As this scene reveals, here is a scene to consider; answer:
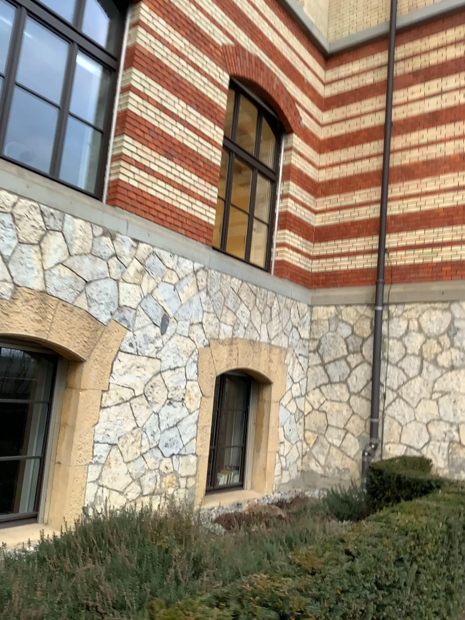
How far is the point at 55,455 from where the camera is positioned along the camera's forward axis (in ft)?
15.8

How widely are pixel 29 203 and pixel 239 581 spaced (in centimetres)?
355

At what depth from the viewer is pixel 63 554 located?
120 inches

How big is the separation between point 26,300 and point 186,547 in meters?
2.40

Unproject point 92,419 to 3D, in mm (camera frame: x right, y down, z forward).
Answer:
(-1323, 1097, 4859)

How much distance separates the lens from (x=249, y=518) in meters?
4.45

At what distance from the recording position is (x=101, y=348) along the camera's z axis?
490 centimetres

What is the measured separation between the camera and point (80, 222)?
479cm

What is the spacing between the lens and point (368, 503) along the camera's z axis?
15.7 ft

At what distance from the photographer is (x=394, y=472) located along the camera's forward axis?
187 inches

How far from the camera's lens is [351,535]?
96.0 inches

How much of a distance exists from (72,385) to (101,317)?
0.70 meters

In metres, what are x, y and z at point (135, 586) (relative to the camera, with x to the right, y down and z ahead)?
(-0.50, 1.47, 2.66)

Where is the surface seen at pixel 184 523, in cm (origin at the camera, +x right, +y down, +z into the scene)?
(-32, 148, 345)

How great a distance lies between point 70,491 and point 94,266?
83.0 inches

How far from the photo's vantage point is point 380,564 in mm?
2283
